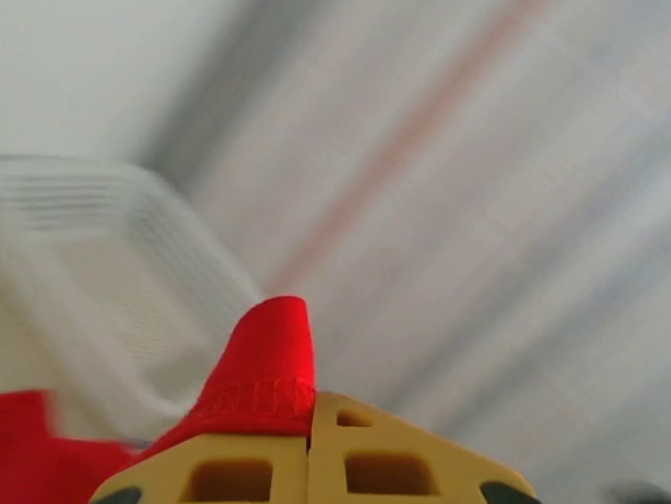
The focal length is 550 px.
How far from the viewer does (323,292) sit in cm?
77.2

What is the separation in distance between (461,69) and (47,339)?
56.7 centimetres

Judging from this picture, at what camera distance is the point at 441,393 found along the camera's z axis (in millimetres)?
715

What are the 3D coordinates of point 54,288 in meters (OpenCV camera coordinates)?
(-0.264, 0.034, 0.499)

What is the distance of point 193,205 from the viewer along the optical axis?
854 millimetres

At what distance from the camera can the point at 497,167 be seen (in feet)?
2.174

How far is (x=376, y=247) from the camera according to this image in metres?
0.735

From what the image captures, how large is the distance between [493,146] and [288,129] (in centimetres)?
28.3

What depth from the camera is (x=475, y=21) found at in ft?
2.148

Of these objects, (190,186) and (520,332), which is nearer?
(520,332)

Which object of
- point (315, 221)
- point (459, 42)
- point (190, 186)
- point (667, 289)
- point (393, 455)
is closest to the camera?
point (393, 455)

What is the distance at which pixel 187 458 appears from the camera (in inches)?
2.81

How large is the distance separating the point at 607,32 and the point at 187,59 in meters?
0.553

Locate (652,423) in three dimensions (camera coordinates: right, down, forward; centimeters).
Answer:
(34.2, 18.5, 62.1)

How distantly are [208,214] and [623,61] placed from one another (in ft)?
1.921

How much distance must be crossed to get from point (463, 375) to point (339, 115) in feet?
1.228

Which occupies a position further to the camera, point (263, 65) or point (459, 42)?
point (263, 65)

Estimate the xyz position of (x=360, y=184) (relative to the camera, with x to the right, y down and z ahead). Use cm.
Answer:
(3.2, -9.1, 73.6)

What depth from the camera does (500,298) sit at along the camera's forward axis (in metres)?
0.675

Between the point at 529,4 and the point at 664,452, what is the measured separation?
517 mm

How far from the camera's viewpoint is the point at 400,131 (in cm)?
70.6

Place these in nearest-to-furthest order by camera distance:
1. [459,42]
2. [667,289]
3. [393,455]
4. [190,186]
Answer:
[393,455]
[667,289]
[459,42]
[190,186]

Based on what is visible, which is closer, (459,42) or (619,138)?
(619,138)
